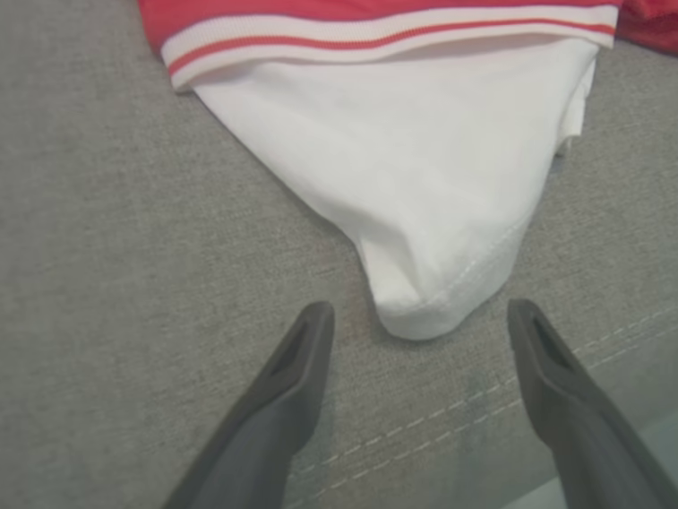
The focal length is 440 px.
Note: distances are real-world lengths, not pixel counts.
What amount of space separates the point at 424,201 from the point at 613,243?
0.074 m

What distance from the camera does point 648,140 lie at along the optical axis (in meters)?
0.155

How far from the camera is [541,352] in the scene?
7.8 cm

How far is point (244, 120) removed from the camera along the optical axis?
0.140 meters

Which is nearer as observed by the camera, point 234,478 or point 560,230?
point 234,478

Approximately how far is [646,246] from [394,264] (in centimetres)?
9.7

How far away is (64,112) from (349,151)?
7.9cm

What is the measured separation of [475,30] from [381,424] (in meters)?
0.130

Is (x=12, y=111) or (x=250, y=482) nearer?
(x=250, y=482)

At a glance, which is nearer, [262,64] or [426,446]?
[426,446]

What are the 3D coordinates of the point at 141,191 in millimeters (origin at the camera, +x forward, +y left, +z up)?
(131, 52, 17)

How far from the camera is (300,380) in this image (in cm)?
8.3

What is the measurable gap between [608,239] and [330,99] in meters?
0.103

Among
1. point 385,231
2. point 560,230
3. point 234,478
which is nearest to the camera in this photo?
point 234,478

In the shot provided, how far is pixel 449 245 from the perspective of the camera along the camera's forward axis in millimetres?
111

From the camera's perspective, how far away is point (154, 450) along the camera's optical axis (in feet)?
0.353

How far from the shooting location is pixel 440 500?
0.391ft

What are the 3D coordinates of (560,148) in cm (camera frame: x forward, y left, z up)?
(14.0, -7.4, 3.7)

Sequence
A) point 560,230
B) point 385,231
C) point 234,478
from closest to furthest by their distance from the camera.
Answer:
1. point 234,478
2. point 385,231
3. point 560,230

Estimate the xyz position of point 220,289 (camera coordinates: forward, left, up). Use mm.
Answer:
(121, 30, -9)

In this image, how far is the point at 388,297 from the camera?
0.111 metres

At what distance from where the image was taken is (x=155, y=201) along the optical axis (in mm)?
130
